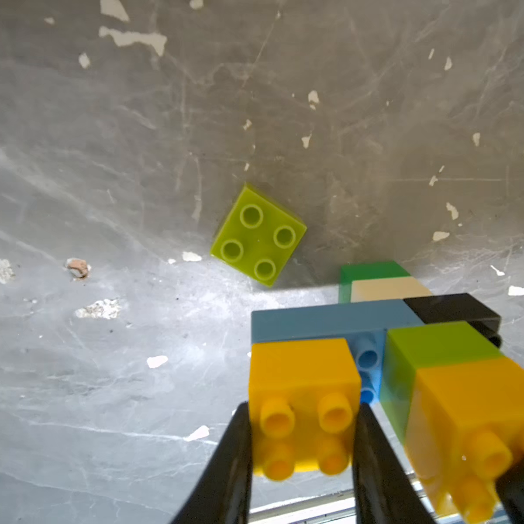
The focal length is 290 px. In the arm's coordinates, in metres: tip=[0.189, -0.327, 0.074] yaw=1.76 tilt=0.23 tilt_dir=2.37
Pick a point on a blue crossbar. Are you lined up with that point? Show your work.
Blue crossbar: pixel (320, 320)
Going straight down, the gripper lands at: (297, 422)
Gap right in the picture ≈ 0.013 m
Gap up in the picture ≈ 0.023 m
Picture right, in the arm's axes = (cos(yaw), sin(yaw)) = (cos(1.76), sin(1.76)) = (-0.188, 0.982)
Picture up, in the arm's axes = (-sin(yaw), cos(yaw)) = (-0.982, -0.188)
Move = gap right · picture right + gap up · picture up = 0.013 · (-0.188, 0.982) + 0.023 · (-0.982, -0.188) = (-0.025, 0.008) m
Goal = tip + move = (0.189, -0.327) + (-0.025, 0.008) = (0.164, -0.319) m
Length of the move = √((-0.025)² + 0.008²) = 0.026 m
Lined up (within 0.02 m)? 0.026 ≥ 0.02, so no
